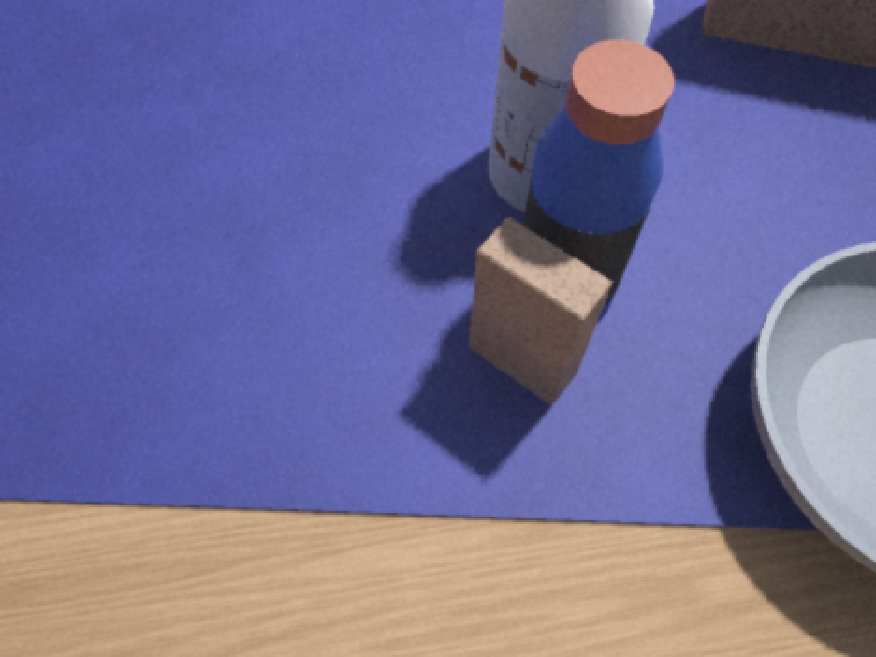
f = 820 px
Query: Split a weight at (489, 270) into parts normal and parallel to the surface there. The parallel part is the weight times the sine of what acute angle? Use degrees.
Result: 89
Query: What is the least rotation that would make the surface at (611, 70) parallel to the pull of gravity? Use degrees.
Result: 90
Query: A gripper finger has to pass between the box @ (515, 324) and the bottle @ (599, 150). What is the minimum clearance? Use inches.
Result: 0.3
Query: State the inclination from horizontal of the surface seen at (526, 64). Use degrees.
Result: 90
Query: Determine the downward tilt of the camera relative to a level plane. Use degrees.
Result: 64
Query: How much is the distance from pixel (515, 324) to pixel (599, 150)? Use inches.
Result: 2.9
